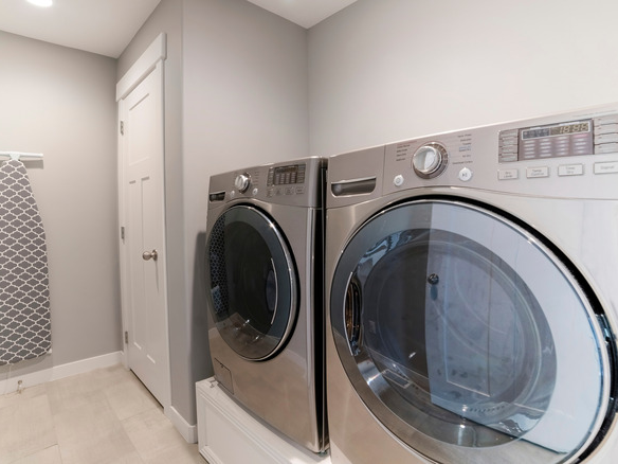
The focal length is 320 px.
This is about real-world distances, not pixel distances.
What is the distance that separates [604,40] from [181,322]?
213 cm

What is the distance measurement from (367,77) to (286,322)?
1485 millimetres

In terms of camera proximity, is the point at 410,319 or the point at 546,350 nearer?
the point at 546,350

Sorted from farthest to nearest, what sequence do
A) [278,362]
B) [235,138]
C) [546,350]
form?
1. [235,138]
2. [278,362]
3. [546,350]

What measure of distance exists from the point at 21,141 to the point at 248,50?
5.84ft

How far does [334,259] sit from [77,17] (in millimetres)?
2335

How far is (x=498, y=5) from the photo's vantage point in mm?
1436

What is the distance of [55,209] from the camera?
2.28 metres

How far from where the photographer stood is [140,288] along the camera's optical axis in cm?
220

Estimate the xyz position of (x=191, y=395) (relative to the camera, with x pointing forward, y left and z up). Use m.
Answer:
(1.66, 0.64, -0.87)

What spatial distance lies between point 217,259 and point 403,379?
916mm

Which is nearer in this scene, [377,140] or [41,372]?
[377,140]

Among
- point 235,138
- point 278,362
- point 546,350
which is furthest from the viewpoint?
point 235,138

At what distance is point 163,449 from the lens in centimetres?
162

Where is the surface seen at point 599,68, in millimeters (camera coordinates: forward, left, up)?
(1239, -1014, 577)

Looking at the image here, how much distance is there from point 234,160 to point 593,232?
1.57 m

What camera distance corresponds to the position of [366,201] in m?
0.91

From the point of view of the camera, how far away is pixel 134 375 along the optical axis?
2.37 metres

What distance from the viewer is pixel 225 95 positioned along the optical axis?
177cm

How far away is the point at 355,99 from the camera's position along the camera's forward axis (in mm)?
1952

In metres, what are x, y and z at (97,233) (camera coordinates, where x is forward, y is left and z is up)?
(2.49, 1.75, -0.01)

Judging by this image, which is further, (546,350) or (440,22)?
(440,22)

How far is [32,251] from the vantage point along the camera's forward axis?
7.05 ft
